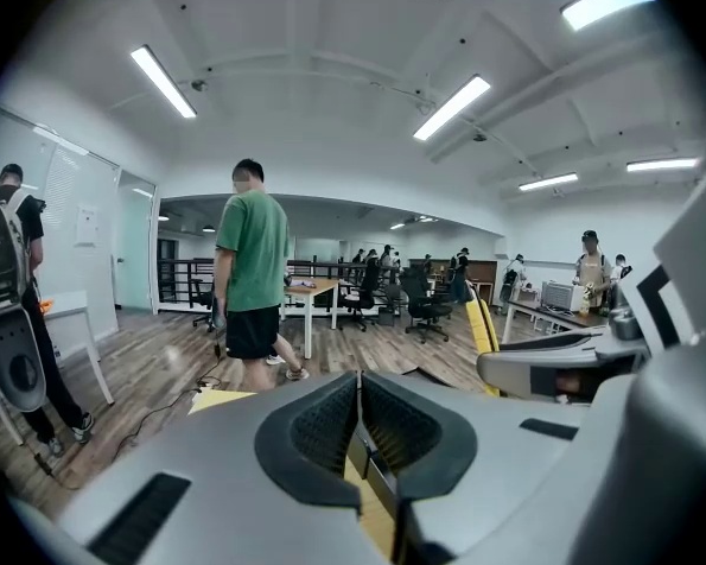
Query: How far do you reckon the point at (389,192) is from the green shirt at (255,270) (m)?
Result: 3.26 meters
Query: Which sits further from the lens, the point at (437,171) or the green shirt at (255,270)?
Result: The point at (437,171)
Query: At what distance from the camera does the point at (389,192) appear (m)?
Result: 3.30 meters
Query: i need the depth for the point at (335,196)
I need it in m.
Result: 3.07 meters
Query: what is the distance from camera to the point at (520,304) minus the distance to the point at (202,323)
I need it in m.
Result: -0.79 meters
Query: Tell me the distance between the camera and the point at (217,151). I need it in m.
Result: 2.41 meters
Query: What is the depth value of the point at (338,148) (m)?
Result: 2.95 meters
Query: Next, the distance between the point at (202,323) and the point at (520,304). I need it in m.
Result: 4.39 meters
